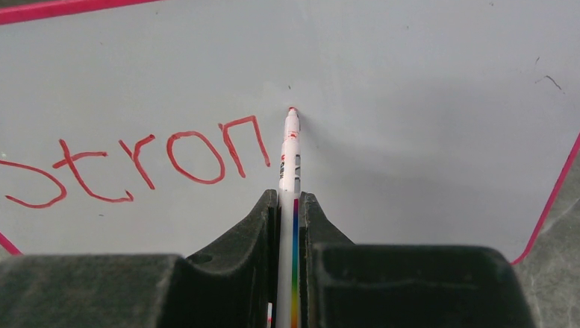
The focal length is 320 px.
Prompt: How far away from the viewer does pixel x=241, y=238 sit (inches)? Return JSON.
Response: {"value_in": 3.8}

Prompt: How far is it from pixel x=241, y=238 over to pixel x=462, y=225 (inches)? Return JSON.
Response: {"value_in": 9.7}

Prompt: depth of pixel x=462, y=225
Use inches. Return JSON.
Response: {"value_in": 10.9}

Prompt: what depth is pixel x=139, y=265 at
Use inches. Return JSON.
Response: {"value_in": 1.4}

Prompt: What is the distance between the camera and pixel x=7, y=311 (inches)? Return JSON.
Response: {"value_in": 1.3}

